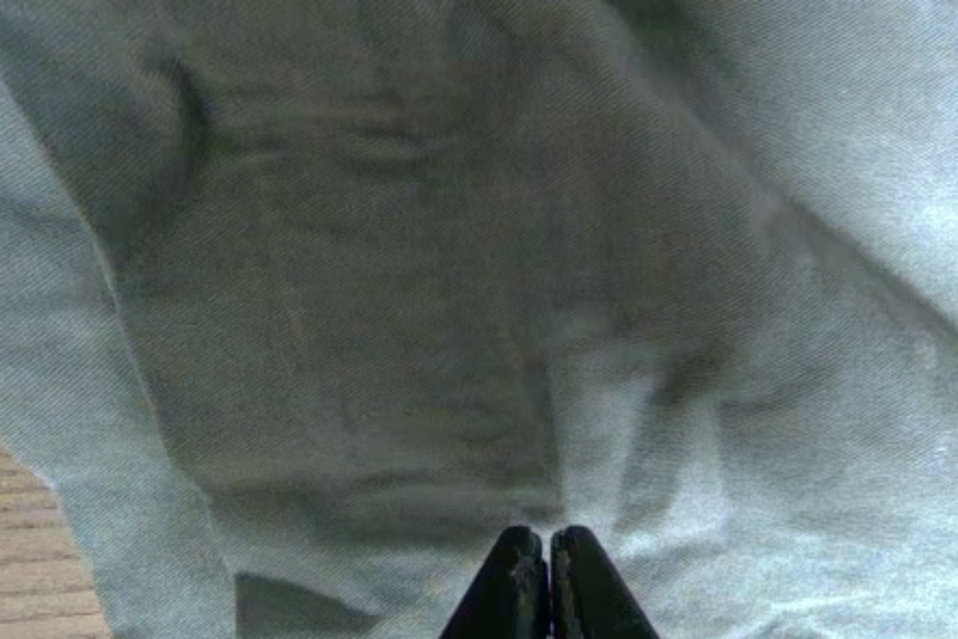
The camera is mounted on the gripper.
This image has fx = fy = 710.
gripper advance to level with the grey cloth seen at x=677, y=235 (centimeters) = 3.5
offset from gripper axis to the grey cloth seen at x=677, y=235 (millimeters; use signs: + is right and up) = +21, +34
